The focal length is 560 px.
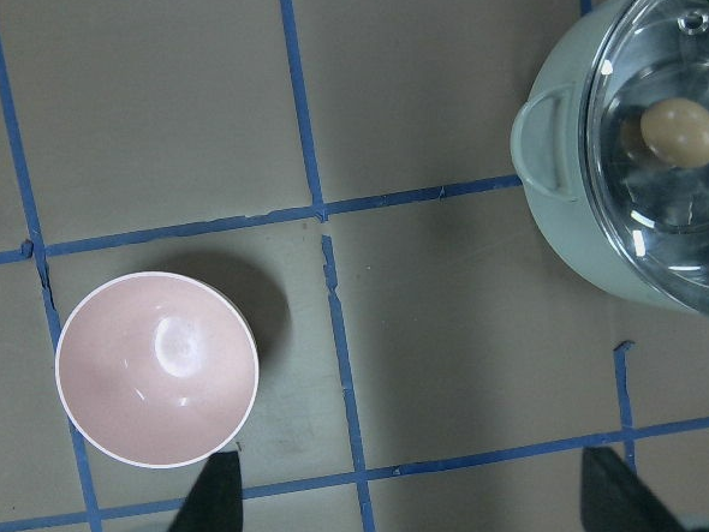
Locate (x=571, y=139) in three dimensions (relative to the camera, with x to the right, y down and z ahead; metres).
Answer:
(0.135, -0.079, 0.344)

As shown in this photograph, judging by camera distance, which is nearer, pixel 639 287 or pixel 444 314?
pixel 639 287

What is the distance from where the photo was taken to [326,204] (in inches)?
18.53

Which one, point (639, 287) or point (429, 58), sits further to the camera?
point (429, 58)

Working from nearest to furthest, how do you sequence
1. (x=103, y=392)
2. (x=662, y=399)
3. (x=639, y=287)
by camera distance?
(x=639, y=287) → (x=103, y=392) → (x=662, y=399)

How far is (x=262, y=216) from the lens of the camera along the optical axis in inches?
18.57

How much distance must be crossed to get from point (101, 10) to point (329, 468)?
0.431 meters

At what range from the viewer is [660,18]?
15.19 inches

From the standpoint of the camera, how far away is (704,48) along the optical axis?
0.409 meters

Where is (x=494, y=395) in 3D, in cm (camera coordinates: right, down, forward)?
(12.3, 11.4, 48.9)

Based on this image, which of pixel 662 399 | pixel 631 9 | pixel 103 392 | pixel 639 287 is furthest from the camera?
pixel 662 399

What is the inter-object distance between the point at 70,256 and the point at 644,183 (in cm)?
47.0

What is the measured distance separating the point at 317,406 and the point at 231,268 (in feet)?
0.466

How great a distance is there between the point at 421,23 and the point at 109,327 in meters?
0.353

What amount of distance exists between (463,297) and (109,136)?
32.5 centimetres

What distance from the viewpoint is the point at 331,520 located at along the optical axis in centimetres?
50.1

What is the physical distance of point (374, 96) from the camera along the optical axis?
460 millimetres

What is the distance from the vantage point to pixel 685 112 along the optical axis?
1.267 feet

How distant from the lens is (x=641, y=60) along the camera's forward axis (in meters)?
0.409

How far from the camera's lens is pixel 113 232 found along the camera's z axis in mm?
473

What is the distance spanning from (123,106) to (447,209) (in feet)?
0.925

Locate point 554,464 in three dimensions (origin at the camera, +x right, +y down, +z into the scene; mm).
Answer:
(179, 177, 495)
